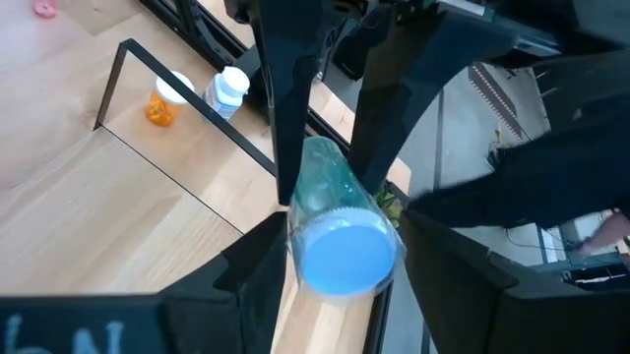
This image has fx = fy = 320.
Compute the lateral displacement of the white bottle cap seen at (232, 78) from the center of the fingertips. (Unit: centimetres)
=> left by 12
How far is it, along the gripper's heading, from the fingertips to the white bottle cap seen at (232, 78) (centimetres)? Digits only.
=> 35
Give me the fingertip distance to the light blue cap seen at (348, 244). (Unit: centimetres) Digits only.
=> 2
